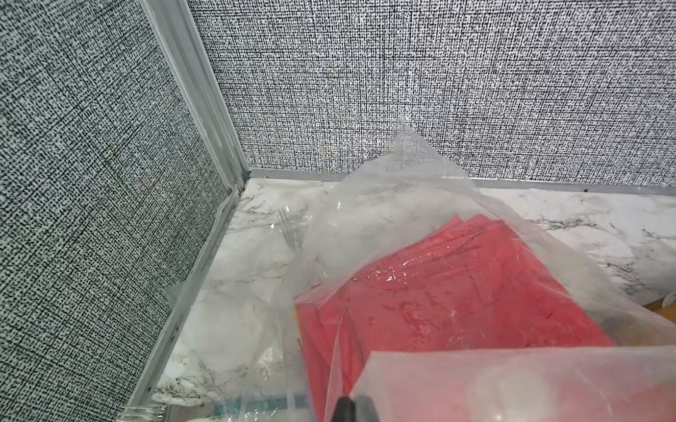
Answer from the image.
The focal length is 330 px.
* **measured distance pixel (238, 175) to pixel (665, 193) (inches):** 28.6
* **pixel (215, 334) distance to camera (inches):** 16.4
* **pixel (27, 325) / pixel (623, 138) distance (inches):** 31.1
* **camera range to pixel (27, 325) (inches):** 12.9
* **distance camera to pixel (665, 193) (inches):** 20.2
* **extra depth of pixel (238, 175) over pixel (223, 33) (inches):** 5.2
